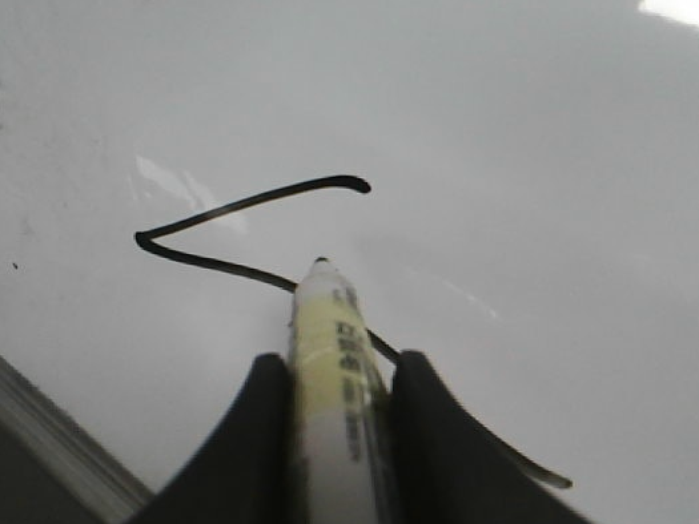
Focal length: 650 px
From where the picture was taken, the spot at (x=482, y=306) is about 19 cm away.
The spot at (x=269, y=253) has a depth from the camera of 21 cm.
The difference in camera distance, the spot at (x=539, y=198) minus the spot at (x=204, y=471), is 11 cm.
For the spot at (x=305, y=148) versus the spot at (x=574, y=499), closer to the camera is the spot at (x=574, y=499).
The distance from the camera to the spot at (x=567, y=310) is 18 cm.
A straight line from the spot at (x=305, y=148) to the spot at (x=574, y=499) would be 13 cm long.
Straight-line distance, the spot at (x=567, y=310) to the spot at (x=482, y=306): 2 cm.
